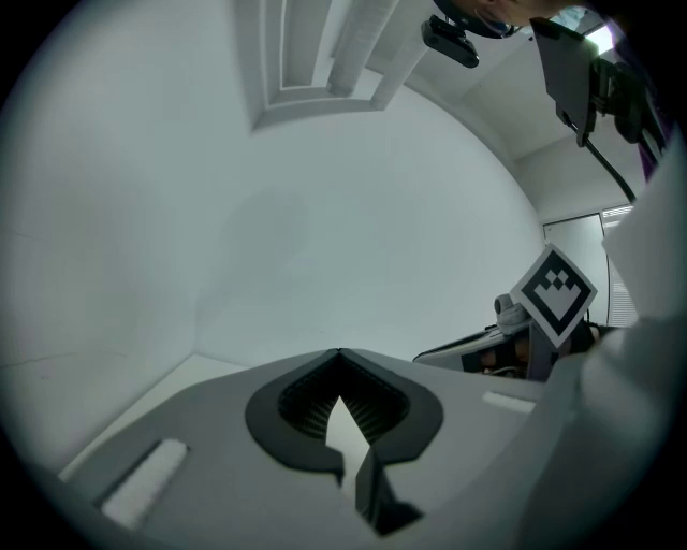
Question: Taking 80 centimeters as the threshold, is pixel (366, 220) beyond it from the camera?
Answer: no

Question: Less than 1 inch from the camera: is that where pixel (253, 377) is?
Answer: no

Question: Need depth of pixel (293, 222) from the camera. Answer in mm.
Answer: 512 millimeters

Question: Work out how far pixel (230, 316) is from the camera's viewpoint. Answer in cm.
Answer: 43.9 centimeters

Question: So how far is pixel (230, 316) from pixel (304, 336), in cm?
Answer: 24.6 centimeters

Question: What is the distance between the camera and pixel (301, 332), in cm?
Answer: 49.8 centimeters

